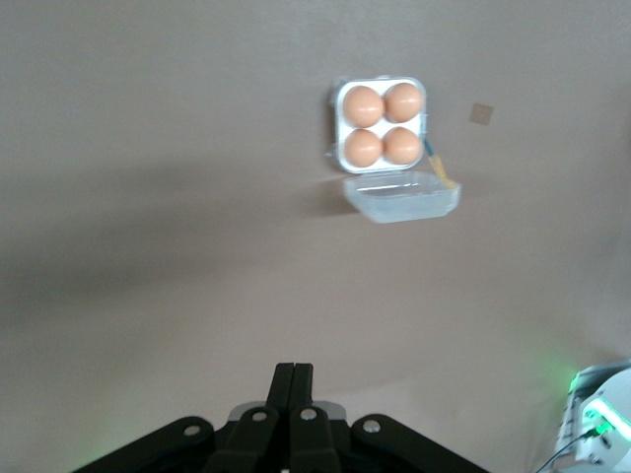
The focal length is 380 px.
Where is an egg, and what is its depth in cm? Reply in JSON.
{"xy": [362, 102], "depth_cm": 40.1}
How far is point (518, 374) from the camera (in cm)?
67.1
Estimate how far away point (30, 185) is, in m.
0.402
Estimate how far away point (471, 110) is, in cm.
47.7
